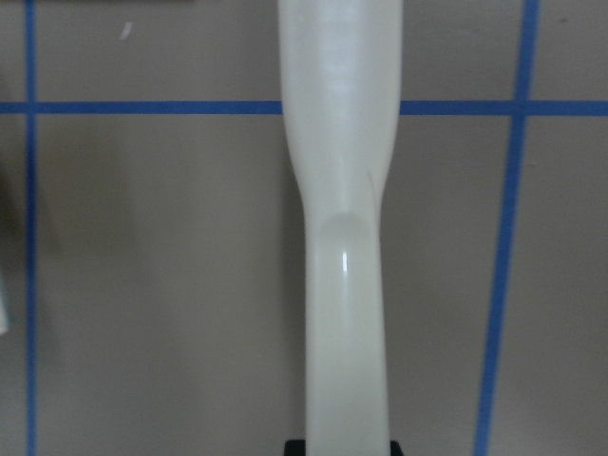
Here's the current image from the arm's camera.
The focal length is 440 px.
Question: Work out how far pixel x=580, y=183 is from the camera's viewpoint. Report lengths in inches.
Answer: 11.6 in.

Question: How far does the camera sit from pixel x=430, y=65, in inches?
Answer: Maybe 12.1 in.

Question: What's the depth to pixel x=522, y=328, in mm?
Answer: Estimated at 314 mm.

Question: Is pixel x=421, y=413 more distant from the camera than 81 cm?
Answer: No.

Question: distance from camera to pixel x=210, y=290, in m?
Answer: Maybe 0.357 m.

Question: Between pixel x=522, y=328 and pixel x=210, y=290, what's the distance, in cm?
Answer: About 23.8 cm apart.

